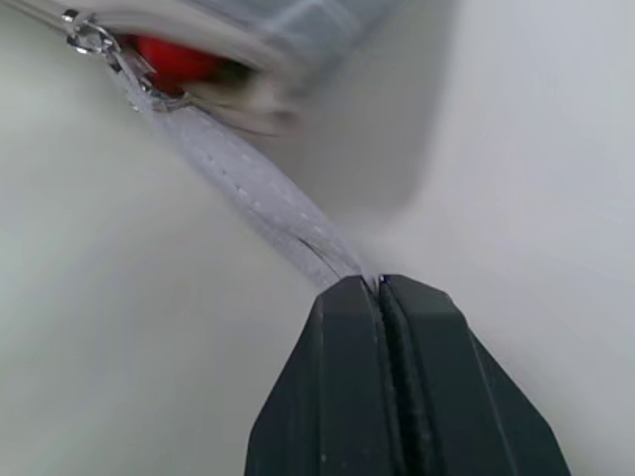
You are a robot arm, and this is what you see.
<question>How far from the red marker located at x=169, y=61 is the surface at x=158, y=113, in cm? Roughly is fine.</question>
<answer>1 cm</answer>
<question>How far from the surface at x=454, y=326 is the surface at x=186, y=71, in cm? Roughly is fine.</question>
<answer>7 cm</answer>
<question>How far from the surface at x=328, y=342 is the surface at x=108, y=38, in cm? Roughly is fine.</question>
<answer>8 cm</answer>
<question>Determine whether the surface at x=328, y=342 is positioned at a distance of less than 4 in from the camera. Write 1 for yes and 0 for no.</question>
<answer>1</answer>
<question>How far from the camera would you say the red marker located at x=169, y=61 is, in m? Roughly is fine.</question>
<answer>0.12 m</answer>
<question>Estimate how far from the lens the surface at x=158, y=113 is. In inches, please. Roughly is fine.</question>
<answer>5 in</answer>
